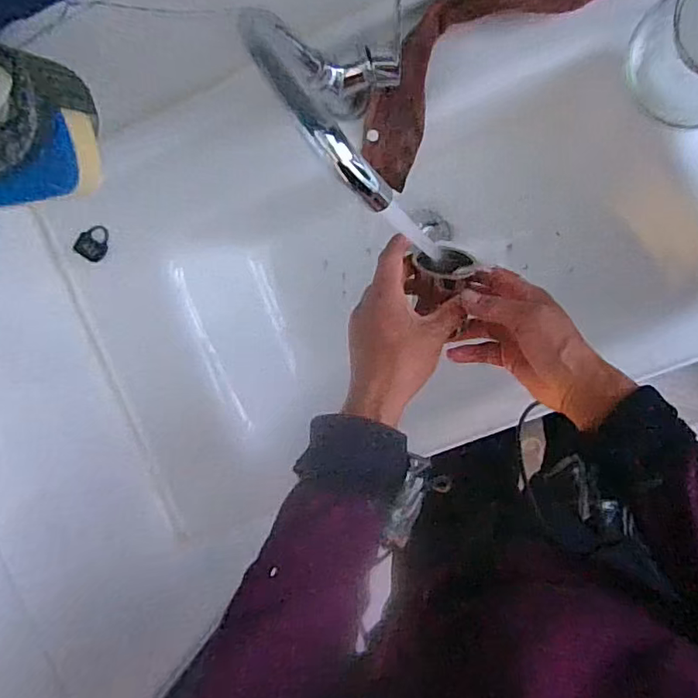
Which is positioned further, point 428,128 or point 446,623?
point 428,128

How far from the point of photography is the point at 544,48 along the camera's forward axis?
52.7 cm

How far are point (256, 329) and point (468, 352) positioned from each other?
325mm

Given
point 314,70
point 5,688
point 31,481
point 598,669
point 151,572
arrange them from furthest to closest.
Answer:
point 151,572, point 31,481, point 5,688, point 314,70, point 598,669

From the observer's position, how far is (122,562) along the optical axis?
64.6 cm

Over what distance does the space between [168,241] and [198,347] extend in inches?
5.25

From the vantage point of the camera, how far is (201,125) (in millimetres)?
626

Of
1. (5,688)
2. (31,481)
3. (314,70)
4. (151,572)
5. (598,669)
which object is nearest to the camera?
(598,669)

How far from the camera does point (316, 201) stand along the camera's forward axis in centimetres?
70.4

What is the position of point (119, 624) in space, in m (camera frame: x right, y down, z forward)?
(-0.217, 0.271, 0.623)

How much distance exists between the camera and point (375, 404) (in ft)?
1.35

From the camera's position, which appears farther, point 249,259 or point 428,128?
point 249,259

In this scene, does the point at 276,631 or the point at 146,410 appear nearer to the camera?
the point at 276,631

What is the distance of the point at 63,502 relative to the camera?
61.6 centimetres

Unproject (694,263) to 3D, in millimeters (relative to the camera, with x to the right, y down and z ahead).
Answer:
(361, -89, 500)

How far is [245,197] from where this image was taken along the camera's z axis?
0.68 m

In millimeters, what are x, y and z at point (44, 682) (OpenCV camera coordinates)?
(-248, 280, 548)

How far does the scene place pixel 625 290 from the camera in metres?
0.58

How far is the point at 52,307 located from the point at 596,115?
64.1 cm

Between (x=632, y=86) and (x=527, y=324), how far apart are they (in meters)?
0.30

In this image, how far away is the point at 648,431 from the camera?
14.71 inches

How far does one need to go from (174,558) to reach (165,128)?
487 mm

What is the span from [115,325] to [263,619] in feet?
1.47
